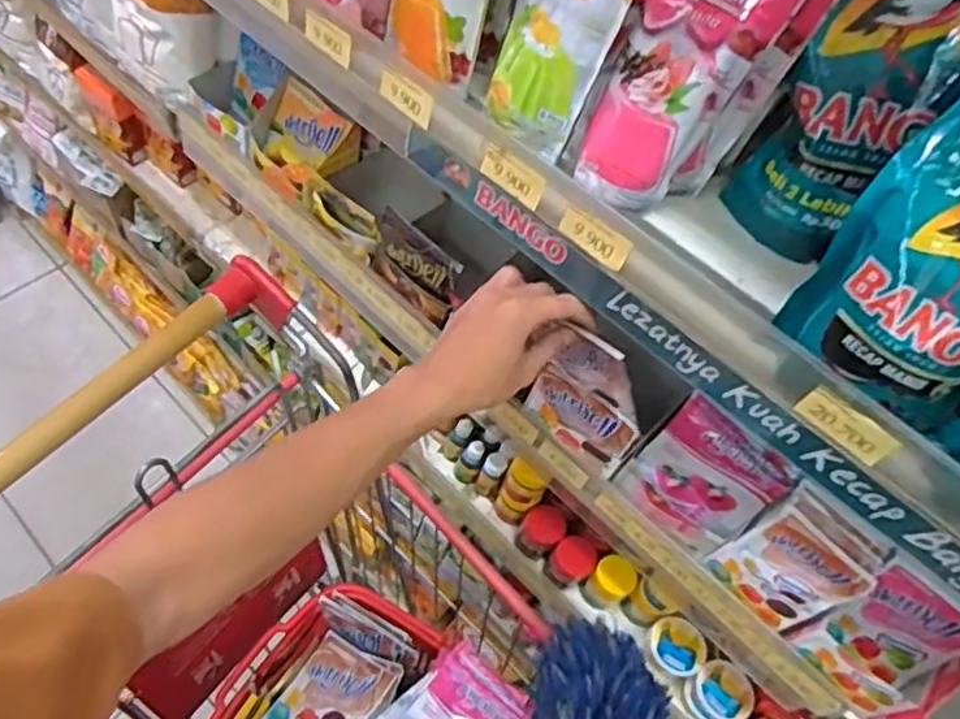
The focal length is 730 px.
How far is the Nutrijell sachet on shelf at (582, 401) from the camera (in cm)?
59.5
